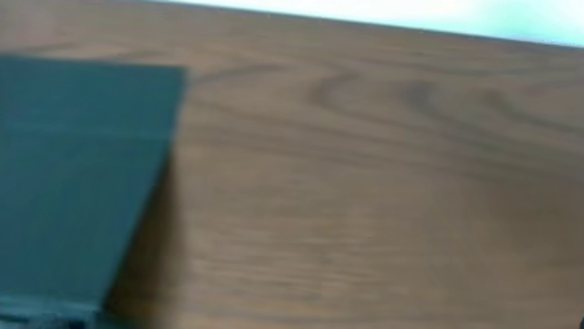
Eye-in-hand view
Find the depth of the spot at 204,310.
16.3 inches
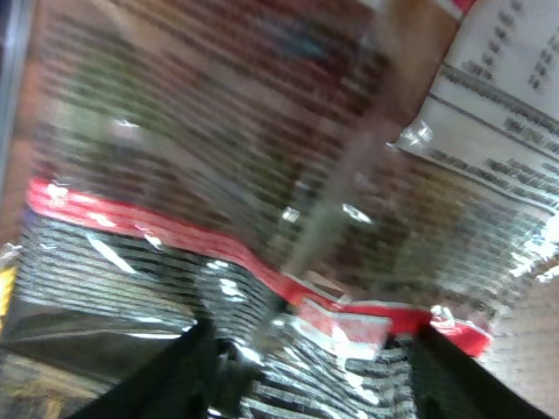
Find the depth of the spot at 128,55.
3.2 inches
